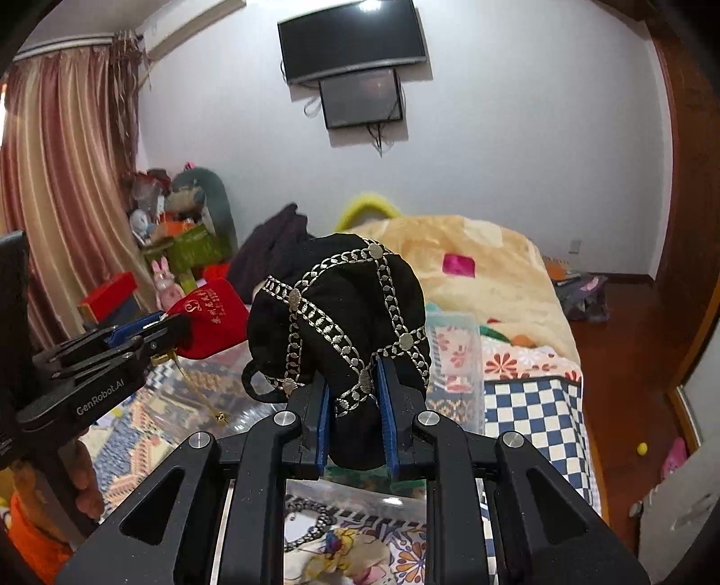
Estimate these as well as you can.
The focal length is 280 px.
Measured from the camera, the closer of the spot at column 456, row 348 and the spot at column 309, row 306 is the spot at column 309, row 306.
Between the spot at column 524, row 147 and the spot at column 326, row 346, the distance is 1583 mm.
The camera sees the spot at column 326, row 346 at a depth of 100 mm.
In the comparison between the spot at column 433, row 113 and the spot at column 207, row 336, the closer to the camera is the spot at column 207, row 336.
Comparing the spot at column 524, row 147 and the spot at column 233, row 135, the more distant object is the spot at column 233, row 135.
